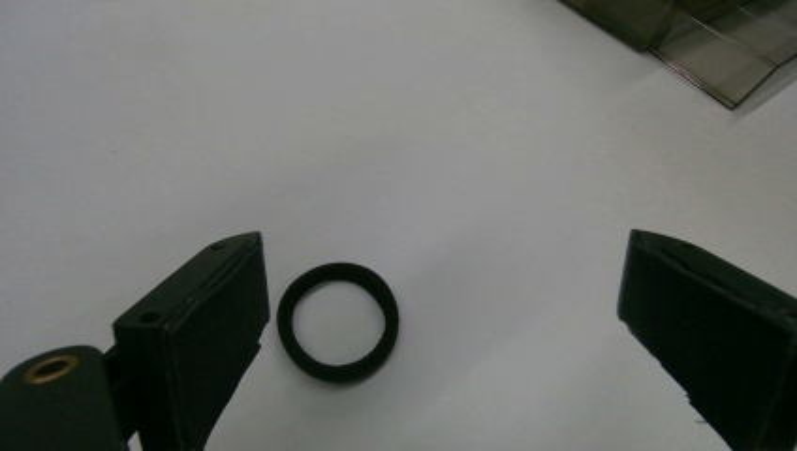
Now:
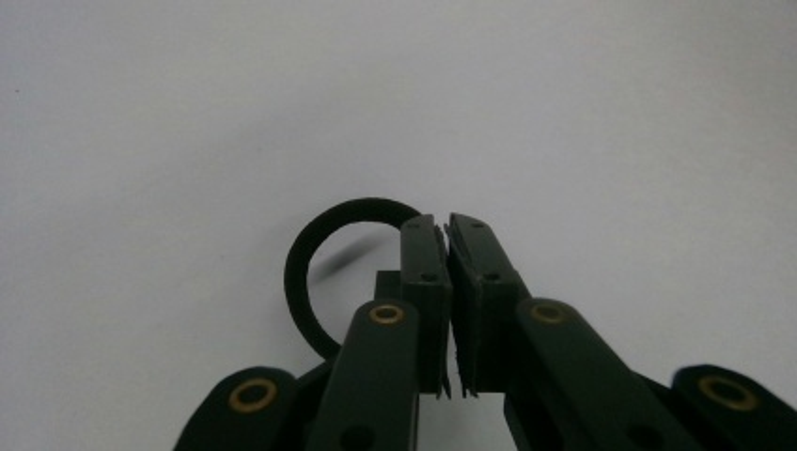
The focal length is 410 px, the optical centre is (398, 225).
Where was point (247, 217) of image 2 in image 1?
[299, 249]
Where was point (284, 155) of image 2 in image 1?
[327, 203]
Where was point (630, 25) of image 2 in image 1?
[584, 113]
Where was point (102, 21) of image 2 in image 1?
[178, 101]
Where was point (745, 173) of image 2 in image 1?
[675, 221]
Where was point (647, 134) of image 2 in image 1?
[602, 192]
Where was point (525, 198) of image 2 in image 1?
[513, 237]
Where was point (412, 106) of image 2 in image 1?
[424, 169]
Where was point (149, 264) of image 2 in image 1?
hidden
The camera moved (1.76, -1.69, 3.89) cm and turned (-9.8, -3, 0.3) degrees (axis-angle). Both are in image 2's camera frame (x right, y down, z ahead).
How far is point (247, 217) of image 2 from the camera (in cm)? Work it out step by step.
Same point in image 1: (299, 249)
Lens distortion: small
With the camera's turn undone = (299, 249) rotated by (9.8, 3, -0.3) degrees = (321, 179)
Disparity in x = 321 - 247 = 74 px
Pixels from centre = 321 - 398 = -77 px
Depth = (focal length · move right - pixels from centre · move ahead) / disparity = (410 · 1.76 - (-77) · 3.89) / 74 = (721.6 - (-299.53)) / 74 = 1021.13 / 74 = 13.8 cm
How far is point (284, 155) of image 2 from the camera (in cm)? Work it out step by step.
Same point in image 1: (327, 203)
Lens distortion: small
With the camera's turn undone = (327, 203) rotated by (9.8, 3, -0.3) degrees = (347, 132)
Disparity in x = 347 - 284 = 63 px
Pixels from centre = 347 - 398 = -51 px
Depth = (focal length · move right - pixels from centre · move ahead) / disparity = (410 · 1.76 - (-51) · 3.89) / 63 = (721.6 - (-198.39)) / 63 = 919.99 / 63 = 14.6 cm
